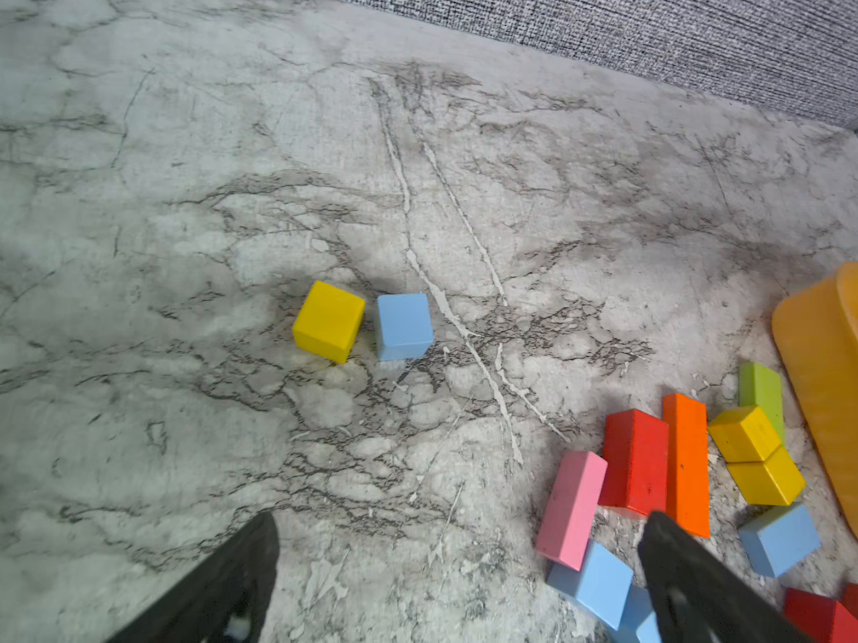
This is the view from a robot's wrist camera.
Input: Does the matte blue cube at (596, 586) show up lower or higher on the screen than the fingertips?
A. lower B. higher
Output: A. lower
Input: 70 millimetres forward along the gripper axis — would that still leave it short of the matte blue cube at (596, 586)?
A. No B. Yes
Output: A. No
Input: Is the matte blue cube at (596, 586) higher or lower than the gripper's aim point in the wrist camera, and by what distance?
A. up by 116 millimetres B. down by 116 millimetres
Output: B. down by 116 millimetres
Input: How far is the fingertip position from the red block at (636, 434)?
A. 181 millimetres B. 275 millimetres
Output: A. 181 millimetres
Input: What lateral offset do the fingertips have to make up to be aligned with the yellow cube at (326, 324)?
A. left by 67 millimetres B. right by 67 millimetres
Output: A. left by 67 millimetres
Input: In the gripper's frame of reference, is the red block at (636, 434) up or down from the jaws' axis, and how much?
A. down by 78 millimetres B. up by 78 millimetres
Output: A. down by 78 millimetres
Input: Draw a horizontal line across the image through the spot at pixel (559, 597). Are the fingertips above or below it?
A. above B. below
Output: A. above
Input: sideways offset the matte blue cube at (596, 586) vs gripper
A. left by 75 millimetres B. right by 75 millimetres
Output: B. right by 75 millimetres
